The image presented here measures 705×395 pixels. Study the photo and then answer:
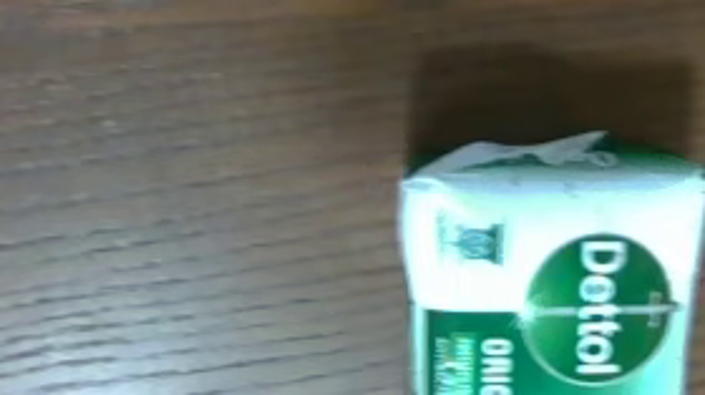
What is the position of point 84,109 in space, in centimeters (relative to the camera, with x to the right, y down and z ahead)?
(-5.1, -1.7, 16.7)

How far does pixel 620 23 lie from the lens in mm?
159

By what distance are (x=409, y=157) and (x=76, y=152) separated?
2.54 inches

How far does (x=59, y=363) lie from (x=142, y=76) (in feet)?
0.202

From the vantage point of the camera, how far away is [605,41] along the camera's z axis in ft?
0.525

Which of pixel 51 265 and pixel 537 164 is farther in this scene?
pixel 51 265

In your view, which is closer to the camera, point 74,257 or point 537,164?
point 537,164

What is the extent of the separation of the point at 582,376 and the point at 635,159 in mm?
40

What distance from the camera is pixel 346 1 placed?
0.527 feet

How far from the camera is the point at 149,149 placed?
0.550 feet

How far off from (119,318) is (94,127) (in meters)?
0.039

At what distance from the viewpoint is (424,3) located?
16.0 cm

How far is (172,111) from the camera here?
166 millimetres

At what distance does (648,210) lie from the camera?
0.138 m

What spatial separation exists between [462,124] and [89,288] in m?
0.082

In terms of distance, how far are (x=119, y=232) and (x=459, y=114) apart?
72 mm

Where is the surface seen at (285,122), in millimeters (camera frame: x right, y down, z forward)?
(-12, -15, 166)

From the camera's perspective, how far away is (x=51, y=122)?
167 millimetres

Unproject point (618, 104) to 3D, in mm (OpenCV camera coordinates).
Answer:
(55, -19, 162)

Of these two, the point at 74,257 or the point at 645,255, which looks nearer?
the point at 645,255

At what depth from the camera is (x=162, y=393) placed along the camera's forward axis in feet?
0.584
